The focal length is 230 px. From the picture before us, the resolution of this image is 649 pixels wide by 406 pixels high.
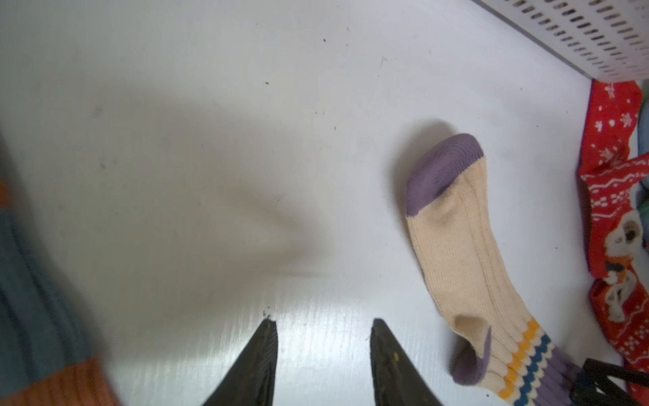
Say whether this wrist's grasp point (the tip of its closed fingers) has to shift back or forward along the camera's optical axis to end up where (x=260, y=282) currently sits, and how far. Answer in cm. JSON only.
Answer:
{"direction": "forward", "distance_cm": 2.4}

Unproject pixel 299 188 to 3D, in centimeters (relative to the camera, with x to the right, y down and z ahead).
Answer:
(-1.3, -0.6, 12.6)

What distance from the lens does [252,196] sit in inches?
4.63

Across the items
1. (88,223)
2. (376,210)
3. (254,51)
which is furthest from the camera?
(376,210)

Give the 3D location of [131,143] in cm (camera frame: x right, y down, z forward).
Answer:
(-8.4, -2.4, 9.9)

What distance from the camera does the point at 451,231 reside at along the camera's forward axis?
158mm

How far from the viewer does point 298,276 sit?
12.7 centimetres

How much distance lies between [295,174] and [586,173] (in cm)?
28.5

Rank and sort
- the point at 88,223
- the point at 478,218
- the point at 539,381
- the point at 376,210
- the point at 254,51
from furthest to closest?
the point at 539,381 → the point at 478,218 → the point at 376,210 → the point at 254,51 → the point at 88,223

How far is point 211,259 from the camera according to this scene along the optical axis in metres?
0.11

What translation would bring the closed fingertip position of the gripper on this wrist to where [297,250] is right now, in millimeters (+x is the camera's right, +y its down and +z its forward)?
(-14, -25, 31)

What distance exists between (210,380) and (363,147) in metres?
0.14

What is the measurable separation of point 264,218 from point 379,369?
0.08m

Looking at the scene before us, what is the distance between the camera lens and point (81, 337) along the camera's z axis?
91 mm

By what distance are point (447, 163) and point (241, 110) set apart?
0.13m

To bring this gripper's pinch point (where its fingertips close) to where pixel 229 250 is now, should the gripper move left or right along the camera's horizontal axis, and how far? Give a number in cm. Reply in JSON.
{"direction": "left", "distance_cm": 4.7}

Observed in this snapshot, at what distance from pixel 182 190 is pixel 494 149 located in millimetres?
218

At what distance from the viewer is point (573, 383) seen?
0.713 feet

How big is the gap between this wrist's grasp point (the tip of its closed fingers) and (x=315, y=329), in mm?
41

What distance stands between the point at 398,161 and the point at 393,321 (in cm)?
9.8

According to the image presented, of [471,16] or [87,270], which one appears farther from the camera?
[471,16]

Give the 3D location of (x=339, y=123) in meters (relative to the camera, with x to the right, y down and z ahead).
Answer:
(0.010, -0.043, 0.134)

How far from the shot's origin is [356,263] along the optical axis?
0.14 m

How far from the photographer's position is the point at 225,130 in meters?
0.11

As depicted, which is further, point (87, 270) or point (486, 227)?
point (486, 227)

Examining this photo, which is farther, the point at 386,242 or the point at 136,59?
the point at 386,242

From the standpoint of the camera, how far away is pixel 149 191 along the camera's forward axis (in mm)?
102
